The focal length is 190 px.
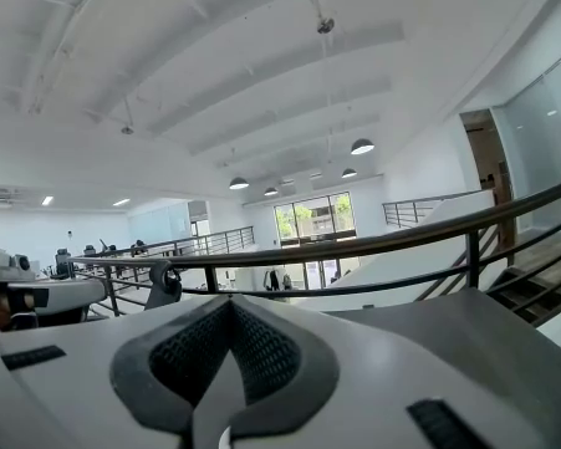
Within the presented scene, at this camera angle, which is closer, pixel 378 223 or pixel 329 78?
pixel 329 78

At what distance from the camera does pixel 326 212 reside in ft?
26.862

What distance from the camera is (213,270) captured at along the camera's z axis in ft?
3.674

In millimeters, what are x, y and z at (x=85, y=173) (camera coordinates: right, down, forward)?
(-3651, -918, 2273)

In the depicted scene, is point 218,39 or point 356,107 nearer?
point 218,39

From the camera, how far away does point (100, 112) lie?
85.54 inches

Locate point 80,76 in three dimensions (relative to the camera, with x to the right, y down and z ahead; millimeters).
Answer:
(-2925, -2277, 1291)

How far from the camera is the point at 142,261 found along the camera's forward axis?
1251mm

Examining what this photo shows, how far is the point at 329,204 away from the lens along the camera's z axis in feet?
26.654

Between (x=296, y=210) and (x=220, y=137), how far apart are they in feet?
14.829

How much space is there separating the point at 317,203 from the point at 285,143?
313.7cm

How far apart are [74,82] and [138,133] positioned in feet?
6.845

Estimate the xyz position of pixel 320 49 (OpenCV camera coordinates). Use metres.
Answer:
(0.898, -3.061, 2.621)

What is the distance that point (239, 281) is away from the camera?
29.843 feet

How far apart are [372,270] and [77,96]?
540.1cm

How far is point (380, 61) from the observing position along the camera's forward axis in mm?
3013

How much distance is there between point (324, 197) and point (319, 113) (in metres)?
3.914

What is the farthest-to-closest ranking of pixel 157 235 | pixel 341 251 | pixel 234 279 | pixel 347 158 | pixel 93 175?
pixel 234 279, pixel 347 158, pixel 157 235, pixel 93 175, pixel 341 251

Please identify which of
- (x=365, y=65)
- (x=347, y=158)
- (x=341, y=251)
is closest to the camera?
(x=341, y=251)

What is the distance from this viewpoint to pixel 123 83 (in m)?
1.938

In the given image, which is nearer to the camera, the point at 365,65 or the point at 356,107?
the point at 365,65

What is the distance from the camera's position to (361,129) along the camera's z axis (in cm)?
572.4

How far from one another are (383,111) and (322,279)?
759.3 centimetres
